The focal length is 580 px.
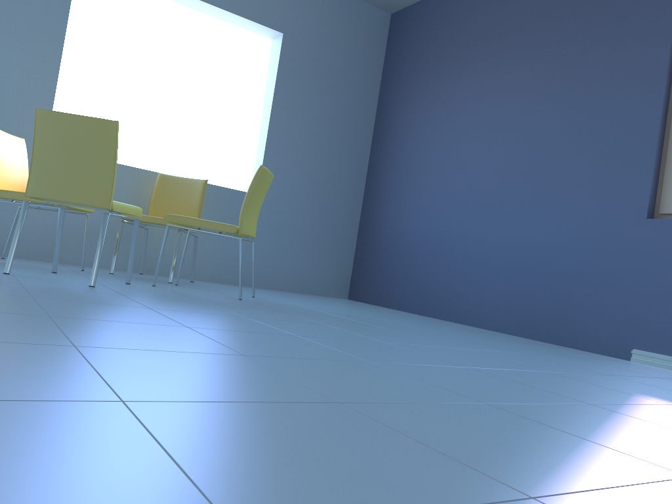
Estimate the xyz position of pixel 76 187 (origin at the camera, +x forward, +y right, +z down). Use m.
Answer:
(2.44, -1.09, -0.27)

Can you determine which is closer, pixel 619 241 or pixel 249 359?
pixel 249 359

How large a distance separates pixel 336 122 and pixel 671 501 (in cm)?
434

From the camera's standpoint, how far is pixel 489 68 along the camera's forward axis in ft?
13.0

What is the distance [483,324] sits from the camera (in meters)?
3.68

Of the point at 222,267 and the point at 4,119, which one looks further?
the point at 222,267

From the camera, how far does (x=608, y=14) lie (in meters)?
3.26

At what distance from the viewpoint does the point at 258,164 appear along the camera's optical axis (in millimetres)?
4523

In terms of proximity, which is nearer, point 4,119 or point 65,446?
point 65,446

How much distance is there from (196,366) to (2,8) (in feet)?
11.2

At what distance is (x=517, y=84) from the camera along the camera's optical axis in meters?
3.74

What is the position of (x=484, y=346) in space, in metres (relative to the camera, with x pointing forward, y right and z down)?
(2.46, 0.63, 0.40)

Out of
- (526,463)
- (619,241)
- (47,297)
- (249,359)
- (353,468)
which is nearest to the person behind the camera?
(353,468)

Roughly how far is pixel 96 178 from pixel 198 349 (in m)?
1.46

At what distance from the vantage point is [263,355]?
1335 mm

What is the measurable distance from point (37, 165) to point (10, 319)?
1365mm

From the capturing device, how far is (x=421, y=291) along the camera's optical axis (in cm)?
421

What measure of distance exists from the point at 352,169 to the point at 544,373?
3.31m

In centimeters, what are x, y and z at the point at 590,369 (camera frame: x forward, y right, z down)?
(218, 95, 44)

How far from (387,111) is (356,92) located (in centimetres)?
31

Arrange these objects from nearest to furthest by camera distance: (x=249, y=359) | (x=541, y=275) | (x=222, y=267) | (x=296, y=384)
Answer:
(x=296, y=384)
(x=249, y=359)
(x=541, y=275)
(x=222, y=267)

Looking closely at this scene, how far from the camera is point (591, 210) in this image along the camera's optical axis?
317cm

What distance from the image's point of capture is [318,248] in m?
4.78
